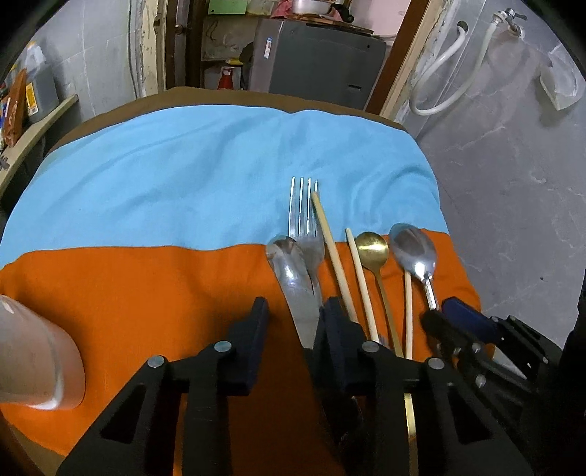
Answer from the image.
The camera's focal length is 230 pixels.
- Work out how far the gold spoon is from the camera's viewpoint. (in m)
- 0.156 m
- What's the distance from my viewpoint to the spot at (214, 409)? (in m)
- 0.049 m
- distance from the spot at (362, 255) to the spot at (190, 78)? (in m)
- 1.694 m
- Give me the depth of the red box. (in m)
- not in frame
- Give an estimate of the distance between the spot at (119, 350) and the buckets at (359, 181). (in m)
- not in frame
